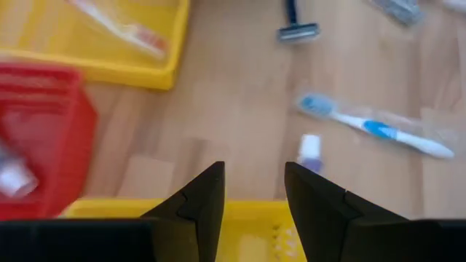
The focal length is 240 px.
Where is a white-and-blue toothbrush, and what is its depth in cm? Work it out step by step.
Pixel: (316, 105)
Opposite edges: (299, 99), (450, 149)
Size in pixels = sqrt((450 - 299)^2 + (149 - 99)^2) = 159 px
Physical size: about 15.8 cm
Depth = focal length * physical size / size in pixels = 240 * 15.8 / 159 = 23.8 cm
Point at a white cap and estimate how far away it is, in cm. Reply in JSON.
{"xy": [309, 148], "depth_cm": 19.9}
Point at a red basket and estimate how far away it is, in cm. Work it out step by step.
Pixel: (47, 113)
Opposite edges: (6, 141), (92, 141)
Size in pixels = 92 - 6 = 86 px
Physical size: about 7.6 cm
Depth = focal length * physical size / size in pixels = 240 * 7.6 / 86 = 21.2 cm
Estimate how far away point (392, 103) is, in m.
0.241
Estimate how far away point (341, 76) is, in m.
0.245
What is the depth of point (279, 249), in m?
0.194
